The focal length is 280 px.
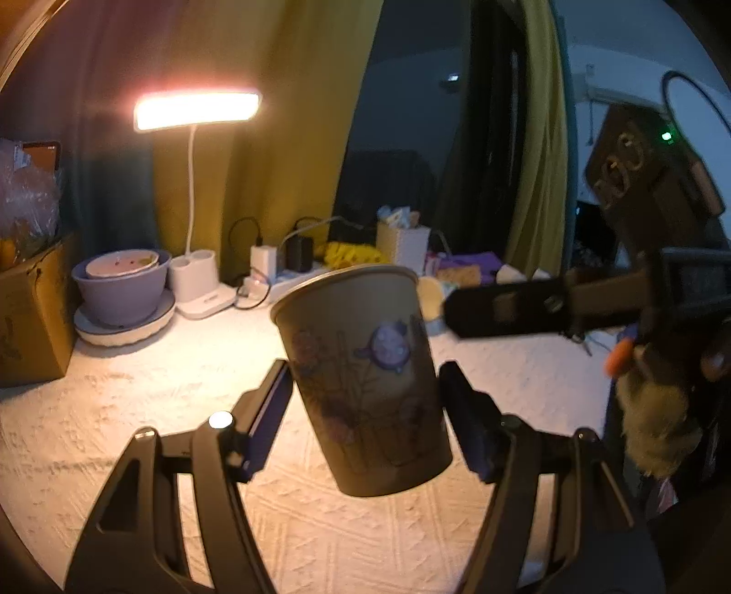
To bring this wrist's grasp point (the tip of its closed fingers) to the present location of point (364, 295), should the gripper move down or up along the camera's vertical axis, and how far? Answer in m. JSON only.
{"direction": "up", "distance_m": 0.035}

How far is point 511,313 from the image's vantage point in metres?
0.080

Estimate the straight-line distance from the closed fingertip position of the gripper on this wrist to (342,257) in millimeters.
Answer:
452

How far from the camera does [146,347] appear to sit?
0.885 ft

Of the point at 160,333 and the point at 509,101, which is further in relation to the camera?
the point at 509,101

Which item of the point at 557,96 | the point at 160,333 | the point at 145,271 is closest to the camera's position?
the point at 145,271

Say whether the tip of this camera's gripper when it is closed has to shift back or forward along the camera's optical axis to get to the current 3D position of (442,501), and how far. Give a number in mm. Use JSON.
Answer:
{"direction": "forward", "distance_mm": 34}

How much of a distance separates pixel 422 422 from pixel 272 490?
146 mm

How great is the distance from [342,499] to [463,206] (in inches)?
49.41

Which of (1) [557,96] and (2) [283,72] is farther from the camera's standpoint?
(1) [557,96]

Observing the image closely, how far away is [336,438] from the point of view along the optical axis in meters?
0.090

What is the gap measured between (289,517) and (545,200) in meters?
1.320

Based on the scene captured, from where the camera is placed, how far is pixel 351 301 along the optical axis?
0.313ft

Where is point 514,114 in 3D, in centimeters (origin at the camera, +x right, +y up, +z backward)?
(67.2, 81.1, -92.9)

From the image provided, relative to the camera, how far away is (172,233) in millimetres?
365

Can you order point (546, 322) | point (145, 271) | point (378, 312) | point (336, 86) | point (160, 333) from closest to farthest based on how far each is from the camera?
point (546, 322) < point (378, 312) < point (145, 271) < point (160, 333) < point (336, 86)

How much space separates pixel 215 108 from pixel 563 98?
1.421 meters

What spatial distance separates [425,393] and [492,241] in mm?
1224

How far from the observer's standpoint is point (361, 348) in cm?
9.2

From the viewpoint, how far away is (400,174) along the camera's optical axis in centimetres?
90.1

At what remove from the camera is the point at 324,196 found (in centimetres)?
53.2

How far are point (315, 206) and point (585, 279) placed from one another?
52.4 cm

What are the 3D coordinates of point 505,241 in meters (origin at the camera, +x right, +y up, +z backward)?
(0.628, 0.245, -1.120)

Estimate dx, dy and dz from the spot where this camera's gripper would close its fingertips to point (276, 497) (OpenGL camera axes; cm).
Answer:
(-6.2, -10.7, -2.3)

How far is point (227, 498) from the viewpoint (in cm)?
4.5

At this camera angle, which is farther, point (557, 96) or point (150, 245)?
point (557, 96)

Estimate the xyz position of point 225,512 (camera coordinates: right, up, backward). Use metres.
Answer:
(-0.030, -0.046, -0.041)
